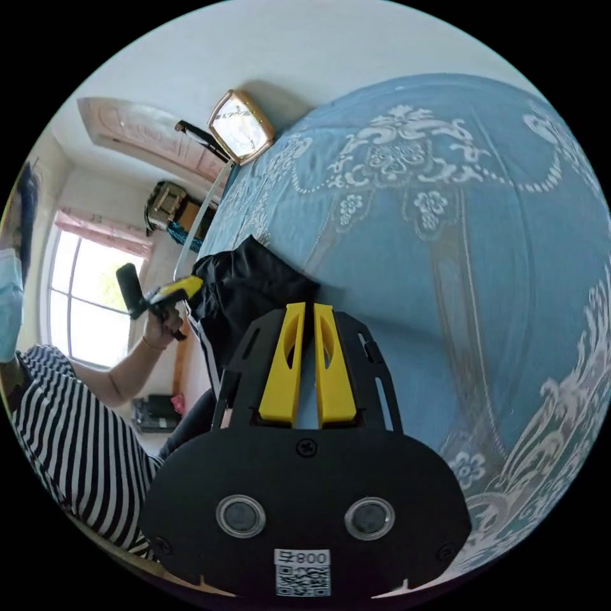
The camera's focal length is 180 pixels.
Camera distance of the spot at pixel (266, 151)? 23.6 inches.
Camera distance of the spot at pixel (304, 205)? 12.1 inches.
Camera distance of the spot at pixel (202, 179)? 57.7 inches.
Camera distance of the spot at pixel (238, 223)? 21.7 inches.
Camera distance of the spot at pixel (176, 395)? 107.2 inches.
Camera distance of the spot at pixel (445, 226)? 5.3 inches.
